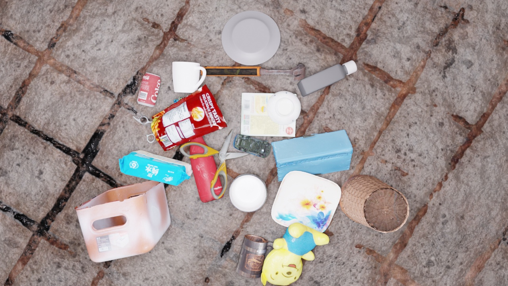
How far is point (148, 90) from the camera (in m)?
1.080
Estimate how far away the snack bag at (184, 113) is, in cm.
106.5
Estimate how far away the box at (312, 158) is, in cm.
112.4
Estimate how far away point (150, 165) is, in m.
1.053
